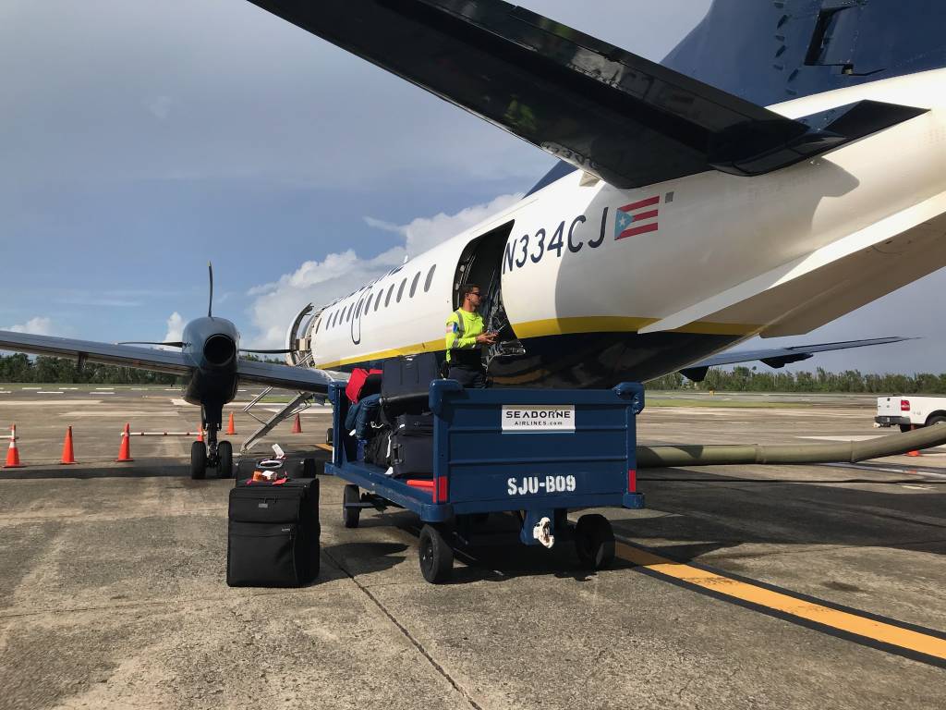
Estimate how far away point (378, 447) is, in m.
6.621
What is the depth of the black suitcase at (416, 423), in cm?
571.9
